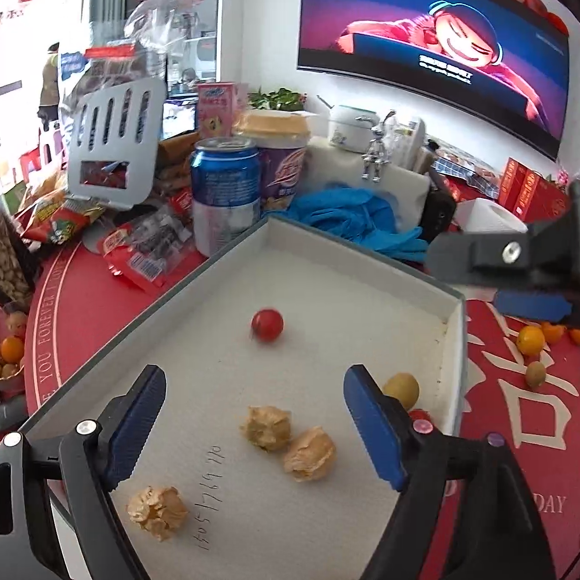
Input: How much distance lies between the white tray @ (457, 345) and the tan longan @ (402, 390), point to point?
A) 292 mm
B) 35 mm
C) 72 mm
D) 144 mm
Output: C
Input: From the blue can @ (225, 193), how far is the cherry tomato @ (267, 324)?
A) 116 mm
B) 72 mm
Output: A
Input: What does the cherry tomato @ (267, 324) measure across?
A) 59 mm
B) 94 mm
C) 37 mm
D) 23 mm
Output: D
